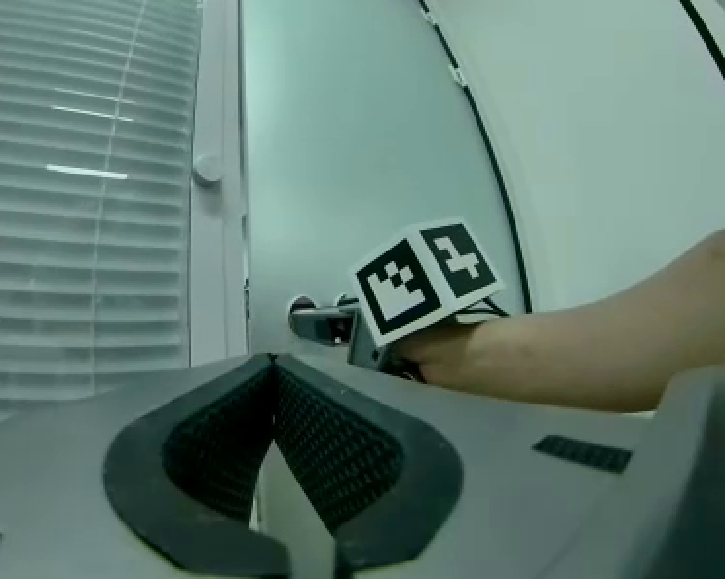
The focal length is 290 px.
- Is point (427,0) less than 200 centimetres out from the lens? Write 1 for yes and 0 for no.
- 1
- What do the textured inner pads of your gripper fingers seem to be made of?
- Black rubber or soft plastic
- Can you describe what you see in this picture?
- Behind my dark gripper fingers, a person's bare arm reaches in from the right beside a cube with black-and-white square markers, in front of a pale door-like panel with slatted blinds to its left.
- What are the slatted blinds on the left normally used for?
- They are normally used to control how much light comes through and to give privacy.
